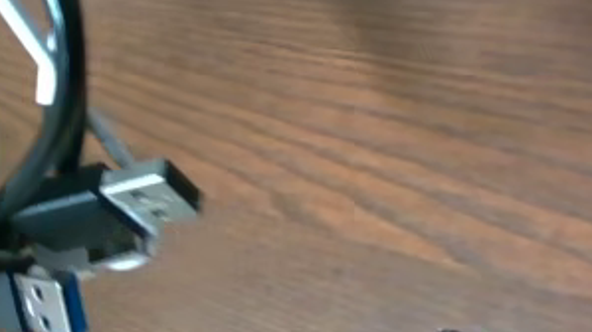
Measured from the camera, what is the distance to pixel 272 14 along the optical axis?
370mm

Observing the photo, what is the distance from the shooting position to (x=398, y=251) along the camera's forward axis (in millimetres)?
299

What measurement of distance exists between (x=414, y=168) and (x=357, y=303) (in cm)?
6.8

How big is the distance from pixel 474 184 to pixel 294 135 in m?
0.096

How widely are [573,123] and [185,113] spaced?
0.674 ft

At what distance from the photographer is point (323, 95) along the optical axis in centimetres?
33.9

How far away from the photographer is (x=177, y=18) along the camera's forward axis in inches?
15.91

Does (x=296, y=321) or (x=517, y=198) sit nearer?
(x=517, y=198)

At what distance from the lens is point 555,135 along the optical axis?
28.3 centimetres

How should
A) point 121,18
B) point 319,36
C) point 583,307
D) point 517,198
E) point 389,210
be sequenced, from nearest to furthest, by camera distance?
point 583,307 → point 517,198 → point 389,210 → point 319,36 → point 121,18

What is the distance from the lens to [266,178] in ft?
1.119

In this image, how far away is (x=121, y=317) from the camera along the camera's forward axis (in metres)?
0.359

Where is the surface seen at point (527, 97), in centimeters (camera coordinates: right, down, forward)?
(9.9, -3.0, 29.3)

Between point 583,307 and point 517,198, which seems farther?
point 517,198

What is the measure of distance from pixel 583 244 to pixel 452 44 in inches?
4.27

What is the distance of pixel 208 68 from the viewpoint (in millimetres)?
380

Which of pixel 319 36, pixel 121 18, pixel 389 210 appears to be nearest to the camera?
pixel 389 210

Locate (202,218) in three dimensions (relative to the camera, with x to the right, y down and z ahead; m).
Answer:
(-0.052, 0.029, 0.353)

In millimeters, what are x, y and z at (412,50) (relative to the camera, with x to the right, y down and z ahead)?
(56, -57, 324)

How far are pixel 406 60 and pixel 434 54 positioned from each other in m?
0.013

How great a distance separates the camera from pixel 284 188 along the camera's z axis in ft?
1.099

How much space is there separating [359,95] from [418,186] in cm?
5.8

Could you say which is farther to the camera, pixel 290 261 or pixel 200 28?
pixel 200 28
